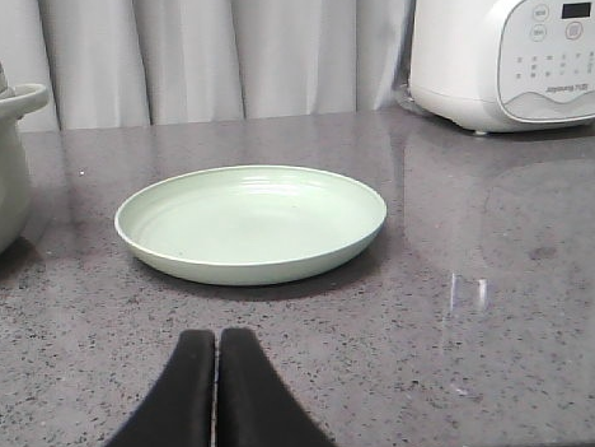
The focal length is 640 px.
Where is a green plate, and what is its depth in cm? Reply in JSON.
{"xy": [234, 224], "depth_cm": 49.5}
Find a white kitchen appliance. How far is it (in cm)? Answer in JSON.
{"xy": [519, 41], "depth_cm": 63.4}
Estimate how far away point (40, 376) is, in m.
0.337
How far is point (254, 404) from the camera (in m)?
0.090
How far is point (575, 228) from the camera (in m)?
0.470
